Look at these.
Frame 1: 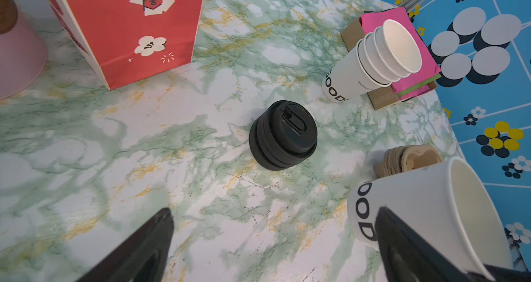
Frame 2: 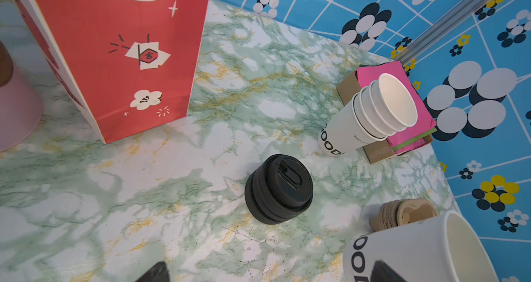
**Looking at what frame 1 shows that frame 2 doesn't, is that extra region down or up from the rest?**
down

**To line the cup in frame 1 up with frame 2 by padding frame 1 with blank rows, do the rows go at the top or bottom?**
top

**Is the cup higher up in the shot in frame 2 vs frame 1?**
no

